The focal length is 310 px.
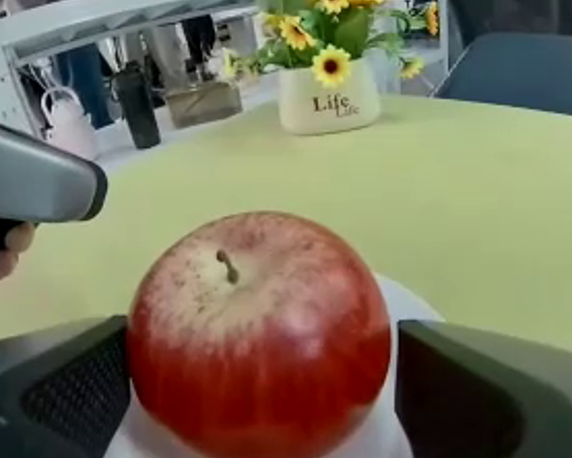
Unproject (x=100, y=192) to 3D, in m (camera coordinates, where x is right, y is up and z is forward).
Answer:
(-0.072, 0.012, 0.108)

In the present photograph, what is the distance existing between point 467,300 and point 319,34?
0.260 meters

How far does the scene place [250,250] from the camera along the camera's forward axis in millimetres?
80

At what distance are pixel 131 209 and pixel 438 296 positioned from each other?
0.884ft

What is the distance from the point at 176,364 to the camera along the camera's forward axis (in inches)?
2.60

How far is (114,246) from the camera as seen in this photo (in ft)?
0.785

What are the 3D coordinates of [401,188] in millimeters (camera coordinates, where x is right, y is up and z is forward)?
(91, 30, 239)

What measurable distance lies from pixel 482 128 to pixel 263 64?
0.878 ft

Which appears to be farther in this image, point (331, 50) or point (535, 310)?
point (331, 50)

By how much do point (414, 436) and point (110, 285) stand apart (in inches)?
7.93

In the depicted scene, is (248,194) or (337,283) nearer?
(337,283)

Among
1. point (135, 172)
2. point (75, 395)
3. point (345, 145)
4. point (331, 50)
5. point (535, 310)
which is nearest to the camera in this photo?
point (75, 395)

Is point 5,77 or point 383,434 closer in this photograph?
point 383,434

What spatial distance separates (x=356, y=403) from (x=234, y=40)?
4297mm

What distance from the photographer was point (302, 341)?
6.6 centimetres

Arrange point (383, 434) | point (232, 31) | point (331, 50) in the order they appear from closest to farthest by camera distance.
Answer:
point (383, 434)
point (331, 50)
point (232, 31)

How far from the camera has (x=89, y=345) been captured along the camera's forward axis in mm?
68

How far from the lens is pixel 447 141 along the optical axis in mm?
288

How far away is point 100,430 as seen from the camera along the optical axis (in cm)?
7.0

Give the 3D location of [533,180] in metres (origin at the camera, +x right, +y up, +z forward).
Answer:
(0.199, 0.031, 0.215)

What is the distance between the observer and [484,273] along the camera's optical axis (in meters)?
0.163

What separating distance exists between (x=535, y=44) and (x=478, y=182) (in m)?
0.524

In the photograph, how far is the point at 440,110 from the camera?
1.148 feet
